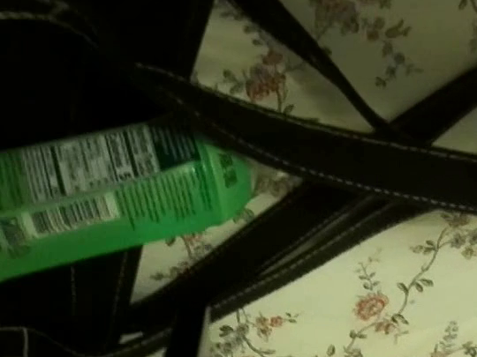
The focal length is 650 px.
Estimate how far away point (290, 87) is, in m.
0.38
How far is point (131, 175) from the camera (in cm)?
31.2
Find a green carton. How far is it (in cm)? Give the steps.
Position in the image: (86, 208)
Endpoints: (82, 134), (105, 253)
Size in the image = sqrt((105 - 82)^2 + (253 - 134)^2) = 121 px
Actual size: about 6.0 cm
Depth = focal length * actual size / size in the image = 650 * 6.0 / 121 = 32.2 cm
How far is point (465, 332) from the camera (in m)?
0.53
